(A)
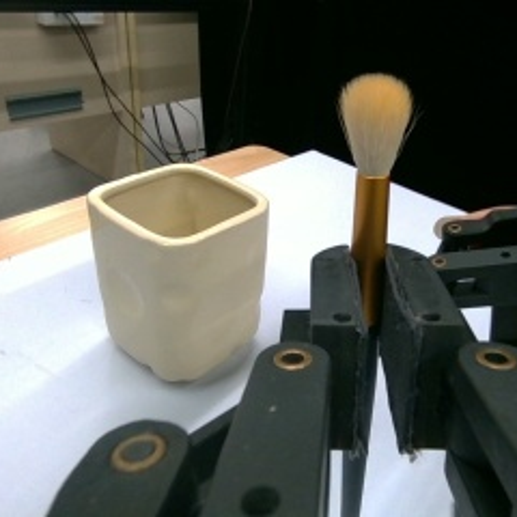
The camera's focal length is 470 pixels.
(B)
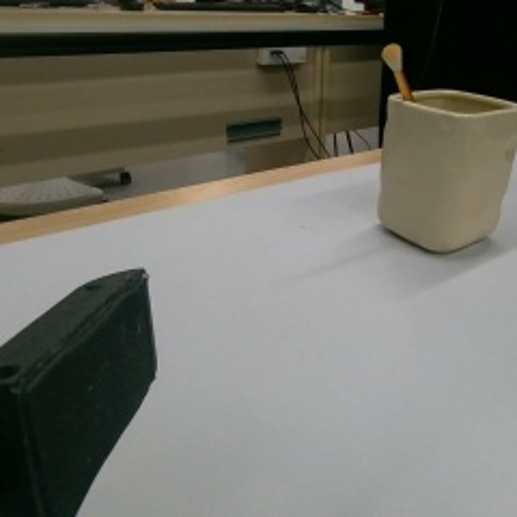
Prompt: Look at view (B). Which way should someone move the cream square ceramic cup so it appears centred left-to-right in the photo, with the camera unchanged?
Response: left

